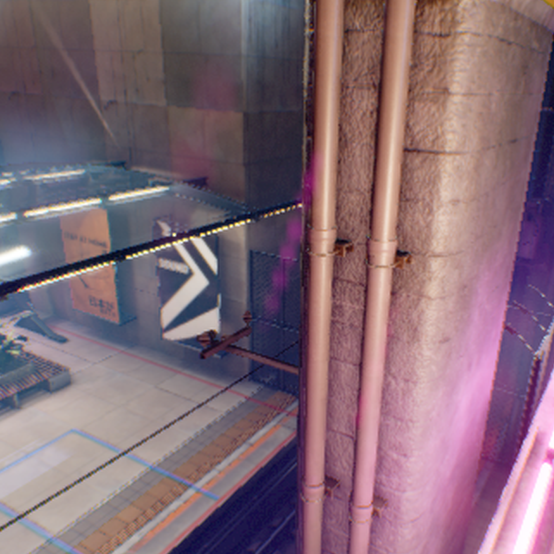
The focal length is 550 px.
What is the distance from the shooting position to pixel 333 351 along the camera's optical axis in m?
5.12

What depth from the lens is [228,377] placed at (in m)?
20.0

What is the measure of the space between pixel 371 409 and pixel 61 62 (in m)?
19.8

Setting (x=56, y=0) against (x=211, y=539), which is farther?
(x=56, y=0)

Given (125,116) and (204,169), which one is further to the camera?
(125,116)

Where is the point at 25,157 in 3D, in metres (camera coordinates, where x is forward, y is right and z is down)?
(23.35, -9.66, -4.57)

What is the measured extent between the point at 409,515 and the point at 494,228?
2955 mm

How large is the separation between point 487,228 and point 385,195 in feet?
5.11

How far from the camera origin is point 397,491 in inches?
202

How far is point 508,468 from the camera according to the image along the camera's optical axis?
48.8ft

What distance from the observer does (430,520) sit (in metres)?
5.59

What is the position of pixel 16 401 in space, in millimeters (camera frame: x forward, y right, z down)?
(18191, -8001, 3960)

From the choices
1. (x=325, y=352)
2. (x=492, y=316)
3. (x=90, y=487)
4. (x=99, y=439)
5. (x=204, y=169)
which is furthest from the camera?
(x=204, y=169)

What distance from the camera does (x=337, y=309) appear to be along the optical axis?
196 inches

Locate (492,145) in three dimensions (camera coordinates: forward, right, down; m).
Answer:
(4.56, 1.85, -1.10)

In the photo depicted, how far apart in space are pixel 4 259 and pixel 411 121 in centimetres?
2257

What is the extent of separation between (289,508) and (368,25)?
1413 centimetres

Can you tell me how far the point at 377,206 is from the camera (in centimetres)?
407

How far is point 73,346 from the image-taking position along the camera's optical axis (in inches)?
886

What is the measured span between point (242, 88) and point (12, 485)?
12392 millimetres

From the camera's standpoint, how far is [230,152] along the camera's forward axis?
17388 mm

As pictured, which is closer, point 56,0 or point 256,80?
point 256,80

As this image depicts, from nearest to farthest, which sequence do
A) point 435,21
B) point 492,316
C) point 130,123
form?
1. point 435,21
2. point 492,316
3. point 130,123
